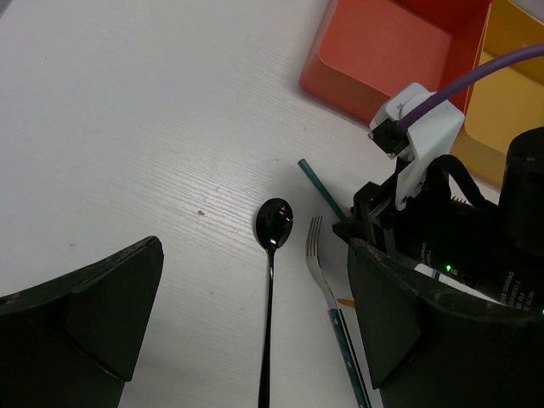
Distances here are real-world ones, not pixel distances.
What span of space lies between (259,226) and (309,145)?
0.373ft

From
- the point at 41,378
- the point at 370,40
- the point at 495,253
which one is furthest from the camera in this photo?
the point at 370,40

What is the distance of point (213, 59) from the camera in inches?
14.55

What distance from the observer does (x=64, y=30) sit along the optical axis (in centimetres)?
33.3

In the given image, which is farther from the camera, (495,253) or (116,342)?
(495,253)

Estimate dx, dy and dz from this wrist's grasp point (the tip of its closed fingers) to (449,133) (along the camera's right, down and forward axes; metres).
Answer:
(0.125, -0.065, 0.066)

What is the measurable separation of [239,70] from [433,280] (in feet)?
1.112

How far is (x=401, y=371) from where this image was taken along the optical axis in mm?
89

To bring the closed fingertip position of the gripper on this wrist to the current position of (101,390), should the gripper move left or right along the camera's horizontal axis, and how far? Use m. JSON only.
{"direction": "left", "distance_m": 0.042}

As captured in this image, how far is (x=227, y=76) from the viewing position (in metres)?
0.370

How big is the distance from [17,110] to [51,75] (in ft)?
0.152

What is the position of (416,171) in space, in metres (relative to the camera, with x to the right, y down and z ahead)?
(0.102, -0.024, 0.224)

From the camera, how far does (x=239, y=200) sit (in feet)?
1.148

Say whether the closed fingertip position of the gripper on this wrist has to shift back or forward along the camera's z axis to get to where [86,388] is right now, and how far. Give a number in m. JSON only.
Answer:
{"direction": "back", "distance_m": 0.061}

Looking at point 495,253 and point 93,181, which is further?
point 93,181

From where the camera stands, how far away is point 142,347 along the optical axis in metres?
0.304

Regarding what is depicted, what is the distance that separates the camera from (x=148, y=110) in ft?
1.119

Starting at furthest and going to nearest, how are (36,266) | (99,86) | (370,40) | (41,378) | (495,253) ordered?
1. (370,40)
2. (99,86)
3. (36,266)
4. (495,253)
5. (41,378)

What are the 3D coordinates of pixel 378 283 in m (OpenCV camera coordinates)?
(0.036, 0.025, 0.107)

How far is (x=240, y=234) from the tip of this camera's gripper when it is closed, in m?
0.196

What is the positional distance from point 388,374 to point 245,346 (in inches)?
9.89

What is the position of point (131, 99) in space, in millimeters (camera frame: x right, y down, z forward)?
(-137, -111, 339)

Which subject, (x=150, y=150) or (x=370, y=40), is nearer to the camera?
(x=150, y=150)

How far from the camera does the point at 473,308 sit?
71 millimetres

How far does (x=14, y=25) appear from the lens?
322mm

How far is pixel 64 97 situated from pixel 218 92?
15.2cm

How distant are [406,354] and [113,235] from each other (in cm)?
29.1
